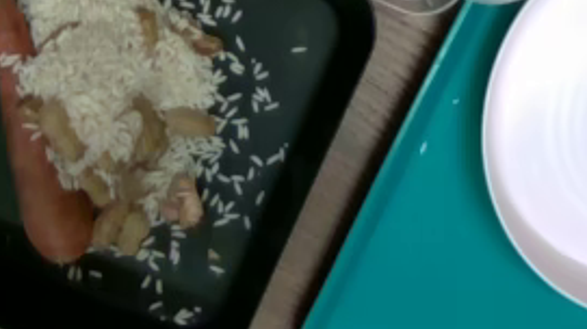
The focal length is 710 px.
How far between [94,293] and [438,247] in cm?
16.2

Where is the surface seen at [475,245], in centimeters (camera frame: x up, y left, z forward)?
(-3.9, -8.7, 33.6)

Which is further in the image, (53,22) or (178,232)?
(178,232)

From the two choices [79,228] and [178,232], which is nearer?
[79,228]

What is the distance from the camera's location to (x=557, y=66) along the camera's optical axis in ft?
1.039

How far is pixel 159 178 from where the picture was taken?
0.315 metres

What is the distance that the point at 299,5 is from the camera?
30.9 centimetres

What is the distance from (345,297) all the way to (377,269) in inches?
0.81

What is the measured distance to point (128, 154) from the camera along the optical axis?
0.295 meters

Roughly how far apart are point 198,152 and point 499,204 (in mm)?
138

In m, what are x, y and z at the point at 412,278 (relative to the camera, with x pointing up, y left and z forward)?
(-0.054, -0.057, 0.338)

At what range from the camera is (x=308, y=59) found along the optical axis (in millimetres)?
314

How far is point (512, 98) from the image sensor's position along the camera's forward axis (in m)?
0.317

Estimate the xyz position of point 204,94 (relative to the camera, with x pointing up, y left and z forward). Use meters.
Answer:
(0.031, 0.039, 0.311)

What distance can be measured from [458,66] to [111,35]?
153 millimetres

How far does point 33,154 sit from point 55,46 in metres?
0.045

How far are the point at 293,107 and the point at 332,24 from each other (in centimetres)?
4.1

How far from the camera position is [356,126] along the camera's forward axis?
1.064ft

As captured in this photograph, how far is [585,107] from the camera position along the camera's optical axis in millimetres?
322

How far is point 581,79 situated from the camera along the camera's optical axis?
0.319 metres
